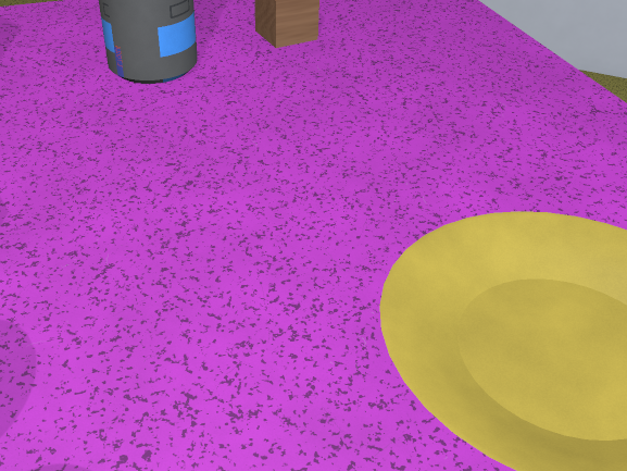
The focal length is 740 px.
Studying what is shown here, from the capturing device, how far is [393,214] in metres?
0.471

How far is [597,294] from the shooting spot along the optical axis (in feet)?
1.354

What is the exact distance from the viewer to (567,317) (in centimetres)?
39.8

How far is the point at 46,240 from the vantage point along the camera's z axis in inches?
17.27

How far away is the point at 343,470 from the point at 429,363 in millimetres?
67

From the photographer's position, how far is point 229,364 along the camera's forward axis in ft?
1.206

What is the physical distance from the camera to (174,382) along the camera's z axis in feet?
1.173

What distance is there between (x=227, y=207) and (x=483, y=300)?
17.0 centimetres

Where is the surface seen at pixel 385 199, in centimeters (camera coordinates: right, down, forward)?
(4.7, -2.3, 48.4)

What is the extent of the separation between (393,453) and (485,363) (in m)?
0.070

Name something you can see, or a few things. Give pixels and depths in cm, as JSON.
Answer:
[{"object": "plate", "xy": [562, 350], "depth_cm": 37.8}, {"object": "cube", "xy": [287, 12], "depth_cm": 65.1}]

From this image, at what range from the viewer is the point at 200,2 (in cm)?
75.0

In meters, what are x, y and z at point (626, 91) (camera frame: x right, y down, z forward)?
(1.060, -0.487, 2.542)

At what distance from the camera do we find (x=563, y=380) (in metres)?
0.363
